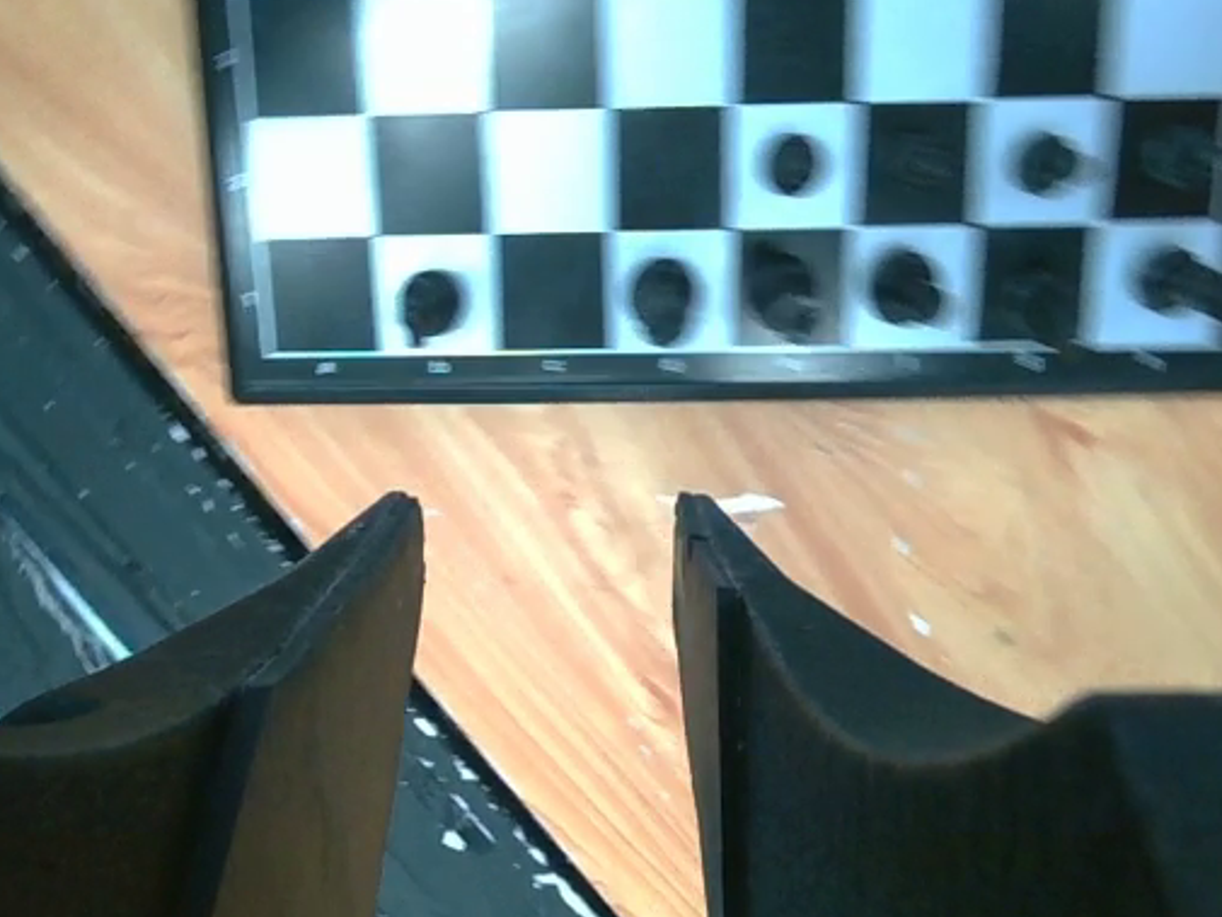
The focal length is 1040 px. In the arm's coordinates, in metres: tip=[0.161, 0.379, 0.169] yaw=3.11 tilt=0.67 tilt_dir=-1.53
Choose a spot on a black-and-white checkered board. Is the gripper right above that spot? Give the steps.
Black-and-white checkered board: at (843, 54)
Where the gripper would land: (594, 352)
Error right in the image ≈ 0.062 m
Error up in the image ≈ 0.077 m
Image right, in the arm's axes = (cos(yaw), sin(yaw)) = (cos(3.11), sin(3.11)) = (-1.000, 0.032)
Image up, in the arm's axes = (-sin(yaw), cos(yaw)) = (-0.032, -1.000)
Move = error right × image right + error up × image up = 0.062 × (-1.000, 0.032) + 0.077 × (-0.032, -1.000) = (-0.064, -0.075) m
Target = tip + move = (0.161, 0.379) + (-0.064, -0.075) = (0.097, 0.304) m
Length of the move = √((-0.064)² + (-0.075)²) = 0.099 m
Lined up (within 0.02 m)? 0.099 ≥ 0.02, so no
